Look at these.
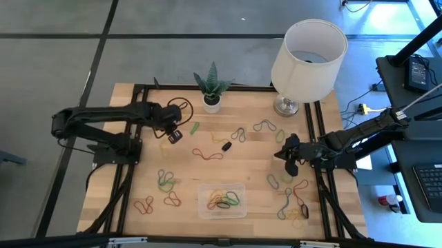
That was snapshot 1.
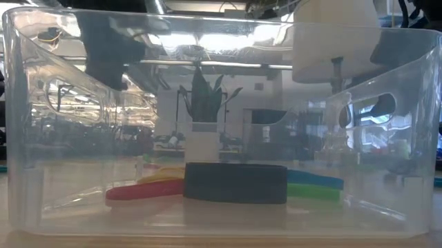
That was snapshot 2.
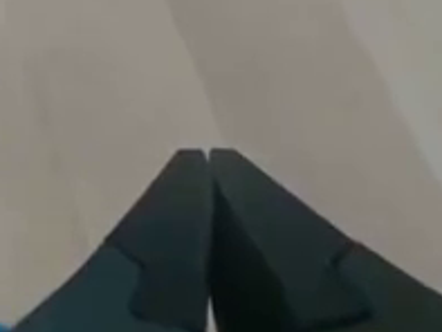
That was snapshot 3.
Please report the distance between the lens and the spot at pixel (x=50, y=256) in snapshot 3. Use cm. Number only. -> 20.5
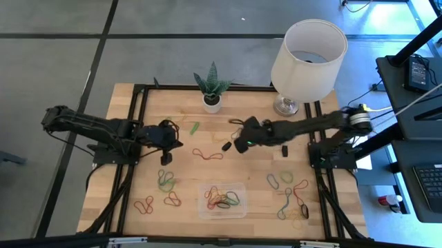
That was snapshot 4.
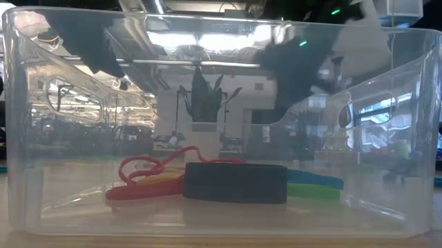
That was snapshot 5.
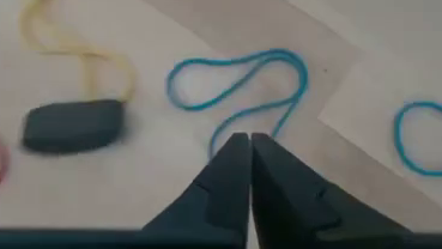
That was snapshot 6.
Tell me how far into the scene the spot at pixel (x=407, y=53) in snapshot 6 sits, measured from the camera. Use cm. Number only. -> 21.5
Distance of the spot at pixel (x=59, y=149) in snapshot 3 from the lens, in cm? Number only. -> 21.7
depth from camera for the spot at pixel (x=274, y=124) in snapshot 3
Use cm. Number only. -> 20.8
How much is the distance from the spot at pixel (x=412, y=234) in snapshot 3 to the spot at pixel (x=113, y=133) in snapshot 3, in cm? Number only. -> 8.7
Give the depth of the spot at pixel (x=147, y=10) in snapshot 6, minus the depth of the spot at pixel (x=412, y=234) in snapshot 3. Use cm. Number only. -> 2.9
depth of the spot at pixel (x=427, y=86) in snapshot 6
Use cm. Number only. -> 21.1
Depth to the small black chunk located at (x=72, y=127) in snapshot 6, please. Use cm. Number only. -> 19.5
